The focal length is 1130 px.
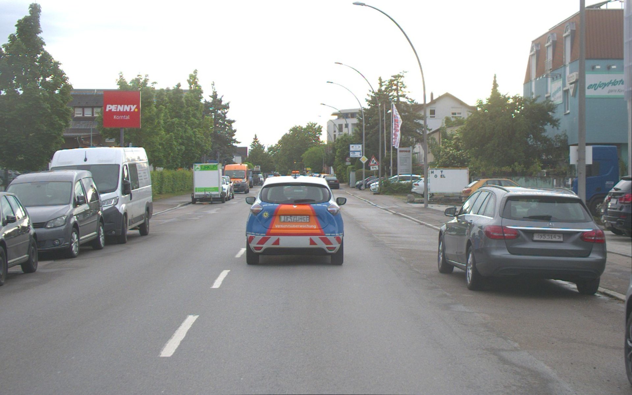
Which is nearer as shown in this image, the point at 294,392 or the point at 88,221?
the point at 294,392

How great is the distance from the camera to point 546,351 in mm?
10118

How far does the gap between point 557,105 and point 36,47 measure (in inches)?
1259

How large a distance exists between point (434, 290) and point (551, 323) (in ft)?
10.4

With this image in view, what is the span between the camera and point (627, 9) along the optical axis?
6555 cm

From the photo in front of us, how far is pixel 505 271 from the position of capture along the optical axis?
1477 cm

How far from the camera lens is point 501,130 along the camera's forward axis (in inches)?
2609

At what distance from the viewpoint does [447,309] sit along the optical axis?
43.1 feet

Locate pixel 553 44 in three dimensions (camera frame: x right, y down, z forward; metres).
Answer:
(16.17, -9.98, 76.14)

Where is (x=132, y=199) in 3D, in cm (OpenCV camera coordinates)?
(-446, 15, 2782)

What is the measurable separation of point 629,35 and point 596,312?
5490cm

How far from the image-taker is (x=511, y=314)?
12.8m

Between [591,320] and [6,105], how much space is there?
38595mm

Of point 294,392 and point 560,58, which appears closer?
point 294,392

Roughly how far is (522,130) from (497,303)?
178 feet

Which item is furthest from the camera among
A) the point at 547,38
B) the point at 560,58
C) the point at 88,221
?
the point at 547,38

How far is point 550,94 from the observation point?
218 feet

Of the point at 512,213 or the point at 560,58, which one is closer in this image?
the point at 512,213

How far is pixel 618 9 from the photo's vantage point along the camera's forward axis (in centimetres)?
6547

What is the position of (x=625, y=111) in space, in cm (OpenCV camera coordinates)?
(1798, -470, 6507)

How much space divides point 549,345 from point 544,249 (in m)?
4.19

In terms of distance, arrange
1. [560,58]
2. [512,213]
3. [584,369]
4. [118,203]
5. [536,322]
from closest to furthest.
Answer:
1. [584,369]
2. [536,322]
3. [512,213]
4. [118,203]
5. [560,58]

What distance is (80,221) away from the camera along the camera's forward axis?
22745 millimetres
